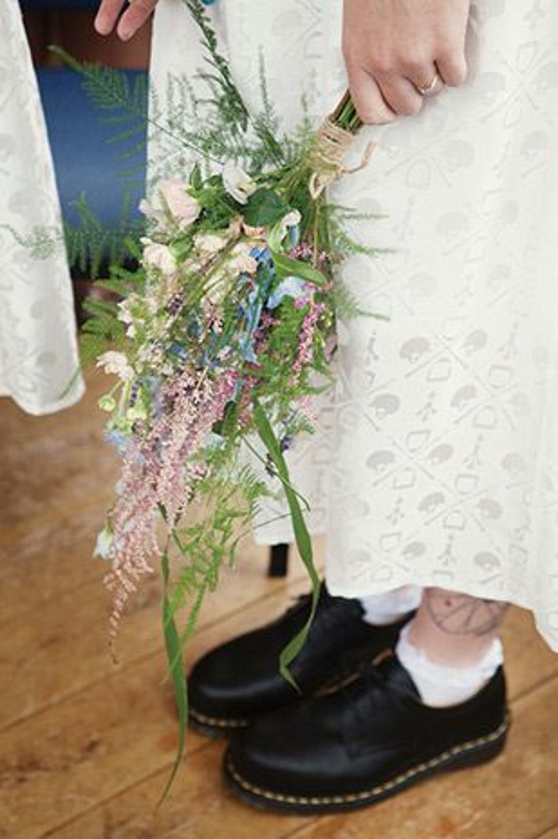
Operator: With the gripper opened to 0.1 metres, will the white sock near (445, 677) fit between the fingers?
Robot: yes
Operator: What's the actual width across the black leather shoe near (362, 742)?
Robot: 0.11 metres
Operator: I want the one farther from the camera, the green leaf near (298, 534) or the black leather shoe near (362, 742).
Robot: the black leather shoe
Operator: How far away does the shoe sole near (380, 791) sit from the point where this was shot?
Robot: 1.23 metres
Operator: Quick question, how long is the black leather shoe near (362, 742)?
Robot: 0.26 metres
